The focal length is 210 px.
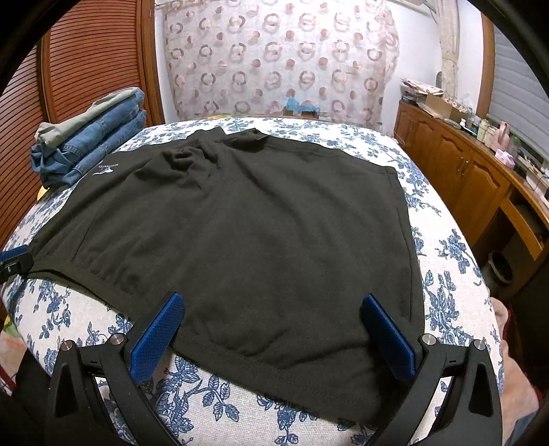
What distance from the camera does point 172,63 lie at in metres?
1.51

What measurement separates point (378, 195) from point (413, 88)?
194.6 centimetres

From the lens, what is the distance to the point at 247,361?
0.11m

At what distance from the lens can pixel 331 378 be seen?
0.10 metres

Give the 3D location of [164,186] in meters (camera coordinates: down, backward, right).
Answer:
(-0.059, -0.225, -0.123)

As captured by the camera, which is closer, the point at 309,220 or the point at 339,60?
the point at 309,220

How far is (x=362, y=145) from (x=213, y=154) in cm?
27.9

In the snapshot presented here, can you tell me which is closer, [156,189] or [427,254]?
[427,254]

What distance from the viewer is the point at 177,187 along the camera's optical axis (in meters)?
0.22

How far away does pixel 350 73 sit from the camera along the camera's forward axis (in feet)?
4.72

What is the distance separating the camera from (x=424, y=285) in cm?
14.7

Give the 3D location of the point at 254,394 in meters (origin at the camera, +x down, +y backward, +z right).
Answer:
(0.087, -0.097, -0.009)

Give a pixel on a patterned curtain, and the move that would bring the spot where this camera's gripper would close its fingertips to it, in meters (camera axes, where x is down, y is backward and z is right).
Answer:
(274, 58), offset (-1.663, -1.329, 0.040)

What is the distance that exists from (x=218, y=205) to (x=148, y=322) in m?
0.14

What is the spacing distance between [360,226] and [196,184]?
0.18 m

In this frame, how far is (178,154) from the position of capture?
0.819 ft

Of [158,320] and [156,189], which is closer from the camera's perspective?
[158,320]

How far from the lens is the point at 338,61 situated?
1392 millimetres

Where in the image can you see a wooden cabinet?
[456, 168]
